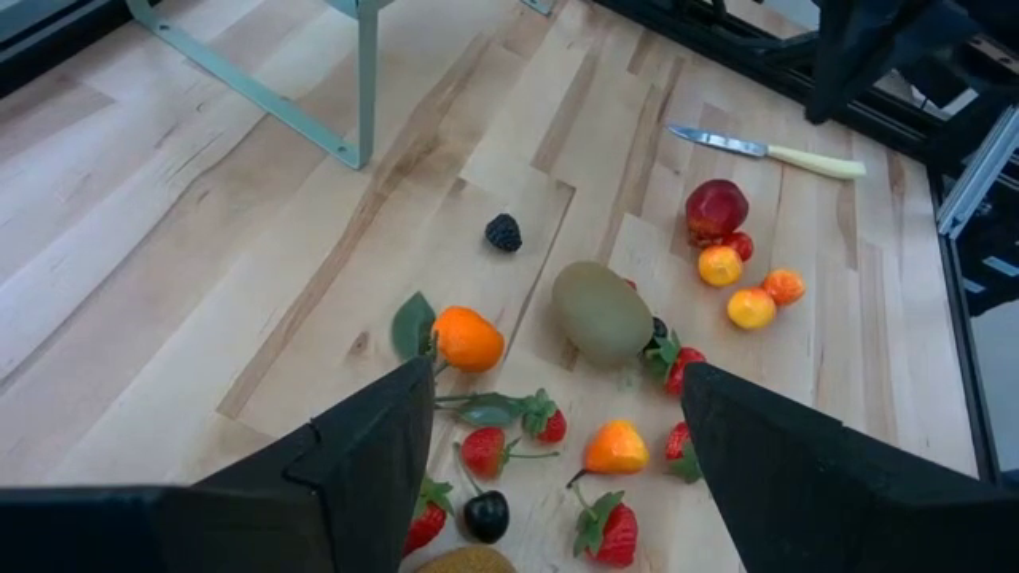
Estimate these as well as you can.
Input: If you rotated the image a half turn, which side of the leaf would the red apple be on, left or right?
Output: left
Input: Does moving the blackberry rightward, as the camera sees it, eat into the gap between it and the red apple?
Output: yes
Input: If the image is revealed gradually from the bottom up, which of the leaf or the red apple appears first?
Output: the leaf
